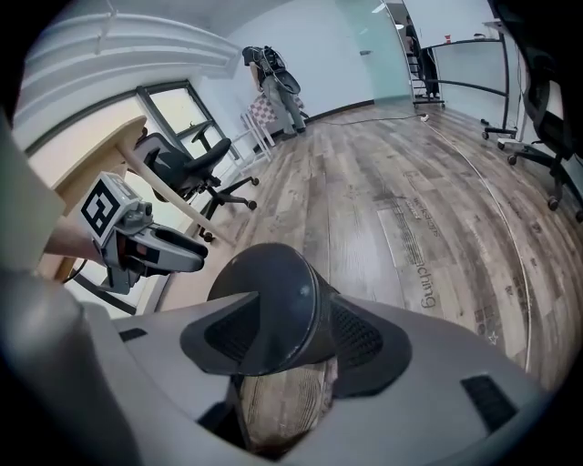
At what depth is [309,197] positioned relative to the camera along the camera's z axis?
2.372 feet

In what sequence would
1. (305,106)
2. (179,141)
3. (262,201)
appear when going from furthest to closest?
(305,106) → (179,141) → (262,201)

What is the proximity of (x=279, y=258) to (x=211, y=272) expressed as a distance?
66.6cm

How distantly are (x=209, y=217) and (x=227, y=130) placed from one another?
76.43 inches

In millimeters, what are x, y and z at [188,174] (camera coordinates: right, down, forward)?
(-536, -290, 582)

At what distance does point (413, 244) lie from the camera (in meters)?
0.346

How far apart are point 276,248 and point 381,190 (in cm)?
57.0

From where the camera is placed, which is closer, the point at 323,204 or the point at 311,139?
the point at 323,204

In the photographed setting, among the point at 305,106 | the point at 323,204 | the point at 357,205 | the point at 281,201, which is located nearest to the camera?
the point at 357,205

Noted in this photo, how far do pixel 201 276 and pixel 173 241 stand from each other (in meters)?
0.633

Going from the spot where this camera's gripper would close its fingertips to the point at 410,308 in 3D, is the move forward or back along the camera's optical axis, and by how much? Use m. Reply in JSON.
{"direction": "forward", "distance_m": 0.149}

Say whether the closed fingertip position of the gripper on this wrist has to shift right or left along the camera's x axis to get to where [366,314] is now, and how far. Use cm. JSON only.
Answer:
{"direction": "right", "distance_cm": 4.7}

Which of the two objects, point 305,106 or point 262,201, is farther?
point 305,106

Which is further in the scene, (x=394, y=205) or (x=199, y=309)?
(x=394, y=205)

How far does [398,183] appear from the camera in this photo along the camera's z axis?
51.6cm

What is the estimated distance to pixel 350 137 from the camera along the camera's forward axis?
1065mm

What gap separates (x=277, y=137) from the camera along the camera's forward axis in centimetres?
252.5

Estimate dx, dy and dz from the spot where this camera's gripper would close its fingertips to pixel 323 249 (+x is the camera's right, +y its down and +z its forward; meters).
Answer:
(0.119, 0.016, 0.376)

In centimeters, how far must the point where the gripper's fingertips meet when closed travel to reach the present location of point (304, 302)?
4.7

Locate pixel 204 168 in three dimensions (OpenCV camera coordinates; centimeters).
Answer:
(-48.0, -33.8, 64.4)

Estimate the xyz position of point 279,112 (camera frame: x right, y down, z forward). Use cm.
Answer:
(-20.2, -181.9, 173.6)

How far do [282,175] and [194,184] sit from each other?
0.654m

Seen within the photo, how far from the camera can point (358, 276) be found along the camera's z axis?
1.220 ft

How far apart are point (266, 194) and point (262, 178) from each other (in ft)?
1.132

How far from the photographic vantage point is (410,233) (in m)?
0.369

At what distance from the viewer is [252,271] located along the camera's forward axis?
0.640 feet

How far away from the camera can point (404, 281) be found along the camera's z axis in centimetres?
30.2
